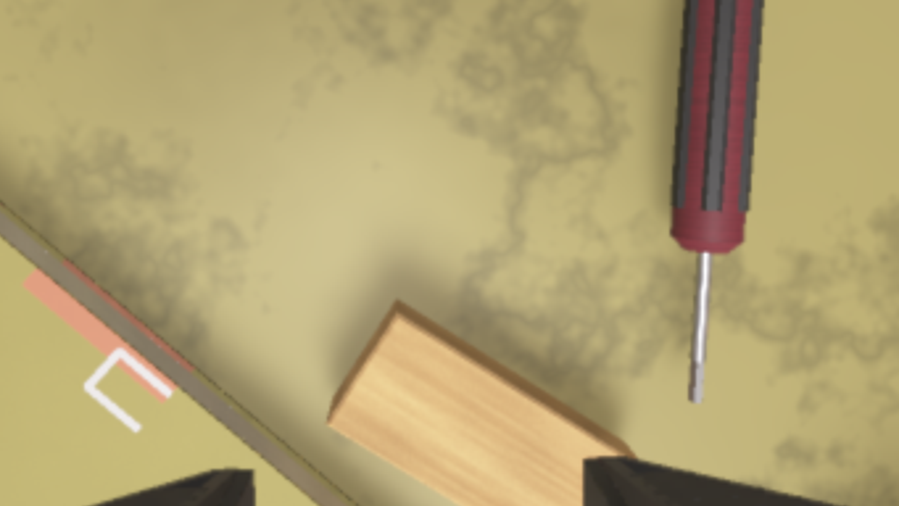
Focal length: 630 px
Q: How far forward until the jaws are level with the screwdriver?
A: 47 millimeters.
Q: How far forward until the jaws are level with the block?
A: 47 millimeters.
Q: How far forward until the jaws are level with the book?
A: 46 millimeters.
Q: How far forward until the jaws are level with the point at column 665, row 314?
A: 64 millimeters.
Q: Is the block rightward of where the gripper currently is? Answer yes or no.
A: Yes.
